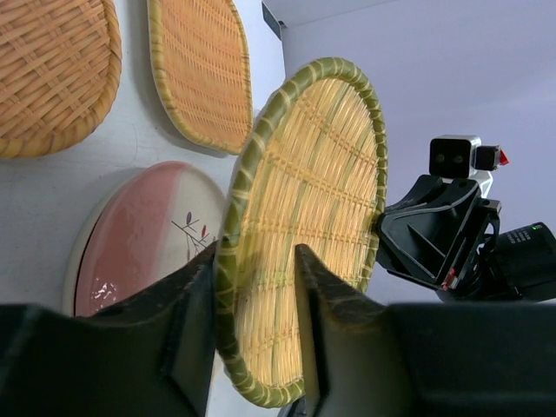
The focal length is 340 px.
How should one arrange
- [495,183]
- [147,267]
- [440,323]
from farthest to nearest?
[495,183] → [147,267] → [440,323]

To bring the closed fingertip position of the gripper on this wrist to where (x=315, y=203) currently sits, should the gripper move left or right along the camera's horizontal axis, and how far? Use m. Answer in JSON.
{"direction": "right", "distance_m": 0.030}

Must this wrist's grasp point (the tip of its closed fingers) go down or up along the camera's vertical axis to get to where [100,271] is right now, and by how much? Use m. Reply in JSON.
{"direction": "down", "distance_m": 0.020}

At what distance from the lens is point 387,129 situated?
2.421 feet

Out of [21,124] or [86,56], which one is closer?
[21,124]

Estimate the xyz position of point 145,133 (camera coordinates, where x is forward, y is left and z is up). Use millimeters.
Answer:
(291, 108, 67)

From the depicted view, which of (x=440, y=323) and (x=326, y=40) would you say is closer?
(x=440, y=323)

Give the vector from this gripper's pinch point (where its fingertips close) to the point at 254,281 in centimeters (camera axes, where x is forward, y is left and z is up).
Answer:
(0.2, 0.2, -1.4)

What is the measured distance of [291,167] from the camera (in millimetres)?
165

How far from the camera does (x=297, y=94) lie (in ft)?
0.459

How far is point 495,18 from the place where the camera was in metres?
0.657

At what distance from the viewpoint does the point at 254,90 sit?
1.792 feet

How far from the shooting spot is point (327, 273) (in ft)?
0.346

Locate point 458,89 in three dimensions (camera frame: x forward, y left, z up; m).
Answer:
(0.688, -0.381, 0.250)

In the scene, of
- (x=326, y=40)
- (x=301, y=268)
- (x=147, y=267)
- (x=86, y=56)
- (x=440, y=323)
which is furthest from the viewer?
(x=326, y=40)

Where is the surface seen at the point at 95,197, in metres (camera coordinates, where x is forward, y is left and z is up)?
(0.237, 0.123, 0.010)

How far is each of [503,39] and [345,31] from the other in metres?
0.309

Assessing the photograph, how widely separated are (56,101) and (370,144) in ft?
0.624

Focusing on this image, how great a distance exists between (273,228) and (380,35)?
2.374ft

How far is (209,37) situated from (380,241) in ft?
1.005

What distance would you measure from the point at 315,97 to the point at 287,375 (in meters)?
0.141

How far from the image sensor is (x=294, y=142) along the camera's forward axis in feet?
0.531

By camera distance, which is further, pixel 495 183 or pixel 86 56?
pixel 495 183

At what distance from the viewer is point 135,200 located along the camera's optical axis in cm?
24.2

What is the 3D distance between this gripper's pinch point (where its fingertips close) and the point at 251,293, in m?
0.019

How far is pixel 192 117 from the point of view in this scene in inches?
13.11

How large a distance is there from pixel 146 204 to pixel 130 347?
21.3 cm
